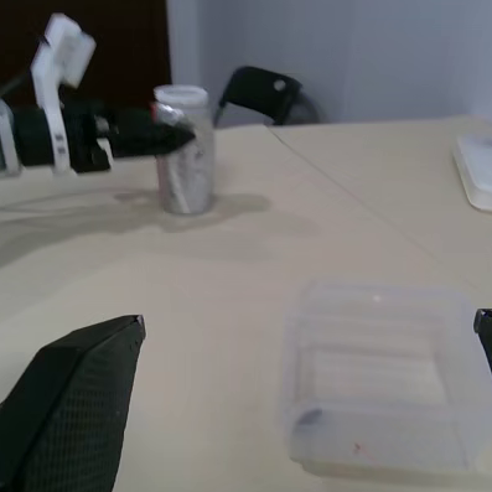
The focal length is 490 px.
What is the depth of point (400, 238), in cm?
44.5
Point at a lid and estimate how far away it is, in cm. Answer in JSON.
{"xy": [167, 94], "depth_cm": 42.7}
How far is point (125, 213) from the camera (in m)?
0.458
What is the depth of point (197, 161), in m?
0.444
